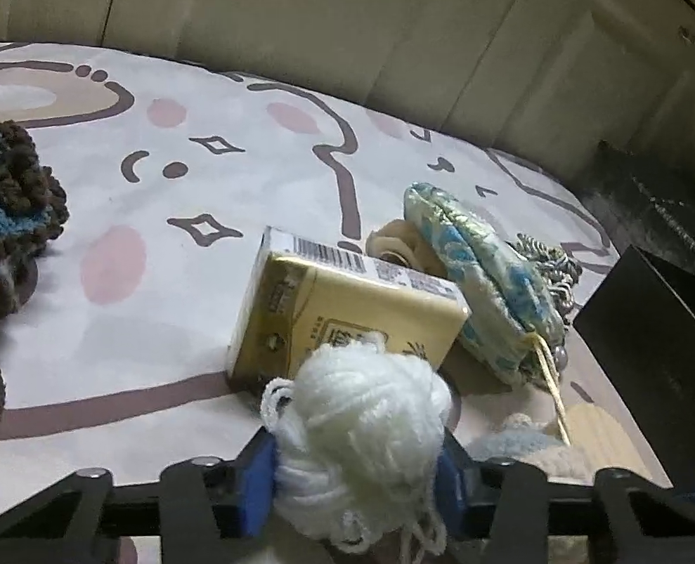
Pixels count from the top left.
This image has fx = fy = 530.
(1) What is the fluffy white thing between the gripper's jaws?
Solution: A ball of white yarn
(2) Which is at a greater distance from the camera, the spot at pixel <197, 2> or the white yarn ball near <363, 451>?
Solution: It's the spot at pixel <197, 2>.
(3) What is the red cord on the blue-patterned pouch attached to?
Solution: The cord isn't red; it's pale yellow, and it is attached to the pouch's lower end.
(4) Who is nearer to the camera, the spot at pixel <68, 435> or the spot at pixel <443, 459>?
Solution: The spot at pixel <443, 459> is closest.
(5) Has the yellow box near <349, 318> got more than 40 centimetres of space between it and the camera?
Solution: nope
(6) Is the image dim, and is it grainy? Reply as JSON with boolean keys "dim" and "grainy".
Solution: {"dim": true, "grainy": true}
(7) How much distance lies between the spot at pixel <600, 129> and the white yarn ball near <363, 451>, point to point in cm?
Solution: Roughly 59.0 centimetres.
